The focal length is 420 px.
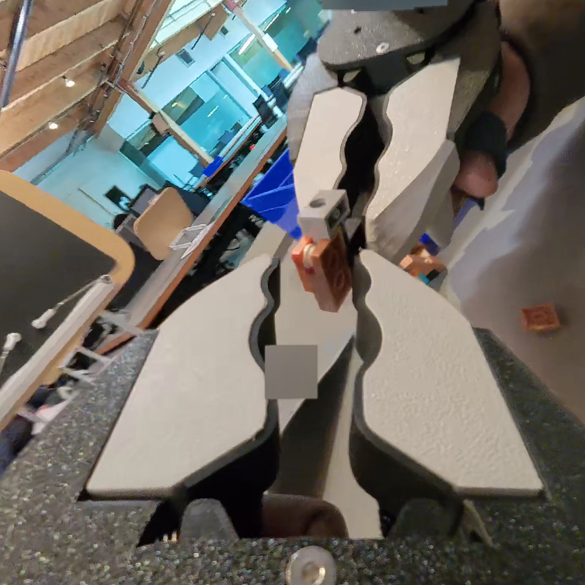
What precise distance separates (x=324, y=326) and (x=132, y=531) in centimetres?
33.9

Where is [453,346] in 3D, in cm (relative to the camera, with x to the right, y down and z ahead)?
(3.5, 1.1, 8.7)

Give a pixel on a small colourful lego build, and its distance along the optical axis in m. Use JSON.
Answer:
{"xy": [423, 263], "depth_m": 0.297}

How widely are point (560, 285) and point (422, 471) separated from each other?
20.6 cm

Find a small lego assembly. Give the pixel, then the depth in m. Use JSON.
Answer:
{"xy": [322, 254], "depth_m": 0.129}

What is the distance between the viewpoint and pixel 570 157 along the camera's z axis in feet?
0.931

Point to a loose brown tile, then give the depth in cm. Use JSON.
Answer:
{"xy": [540, 317], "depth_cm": 21.1}

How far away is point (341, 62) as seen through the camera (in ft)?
0.613

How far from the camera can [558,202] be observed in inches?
10.42

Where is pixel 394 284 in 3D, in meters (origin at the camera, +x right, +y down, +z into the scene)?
(0.028, -0.002, 0.108)

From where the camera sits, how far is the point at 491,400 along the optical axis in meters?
0.075

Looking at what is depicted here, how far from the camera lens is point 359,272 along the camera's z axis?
4.76 inches

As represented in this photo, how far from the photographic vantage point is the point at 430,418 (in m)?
0.072

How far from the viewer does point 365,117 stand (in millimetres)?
173

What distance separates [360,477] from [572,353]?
16.8 centimetres

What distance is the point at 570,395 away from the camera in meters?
0.180
